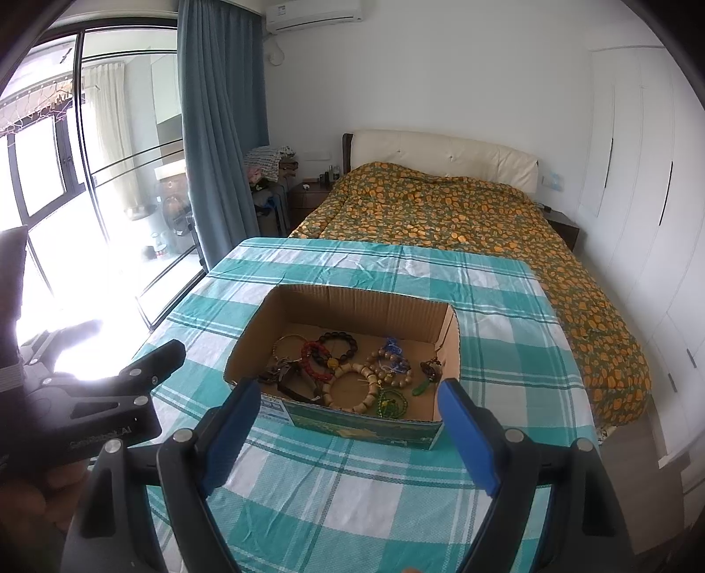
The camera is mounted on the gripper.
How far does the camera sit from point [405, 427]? Maybe 27.3 centimeters.
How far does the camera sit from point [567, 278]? Maybe 106.2 centimeters.
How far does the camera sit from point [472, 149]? Maybe 179.0 centimeters.
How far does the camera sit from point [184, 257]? Maybe 187.2 centimeters.
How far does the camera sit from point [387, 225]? Maybe 155.7 centimeters.
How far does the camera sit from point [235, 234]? Maybe 183.2 centimeters.
